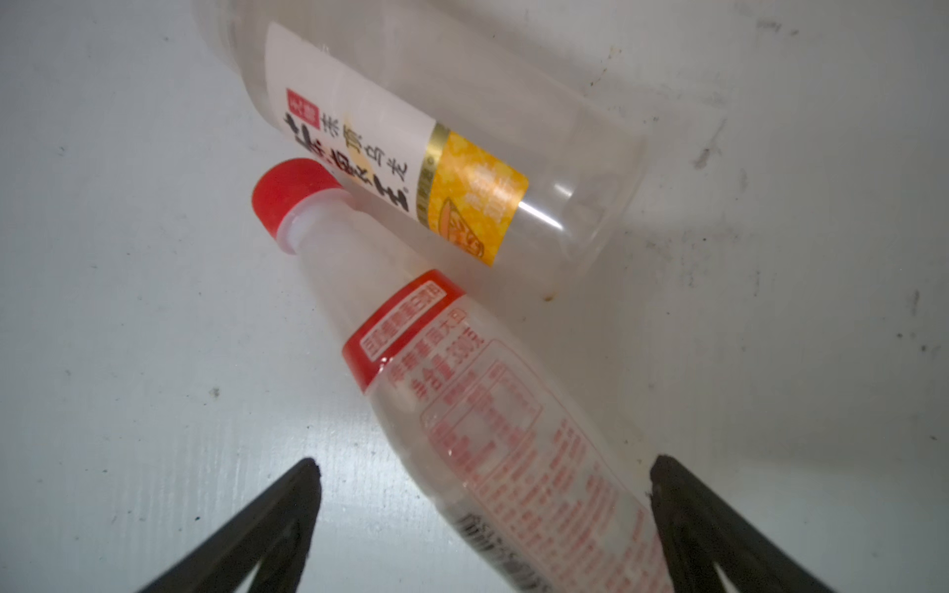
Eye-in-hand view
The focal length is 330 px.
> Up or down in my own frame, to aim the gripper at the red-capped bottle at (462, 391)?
up
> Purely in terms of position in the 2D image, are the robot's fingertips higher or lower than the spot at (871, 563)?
higher
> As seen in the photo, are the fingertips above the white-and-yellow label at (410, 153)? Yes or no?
no
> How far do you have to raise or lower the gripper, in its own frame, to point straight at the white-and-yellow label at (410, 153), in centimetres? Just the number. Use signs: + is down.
-7.7
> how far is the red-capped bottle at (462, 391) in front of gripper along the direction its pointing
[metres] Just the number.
0.006
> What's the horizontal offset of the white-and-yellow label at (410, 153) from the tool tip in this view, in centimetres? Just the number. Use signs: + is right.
-1.9
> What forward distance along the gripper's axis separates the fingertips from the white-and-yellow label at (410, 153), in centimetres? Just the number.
3.6
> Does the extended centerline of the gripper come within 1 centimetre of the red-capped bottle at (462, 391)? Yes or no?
no
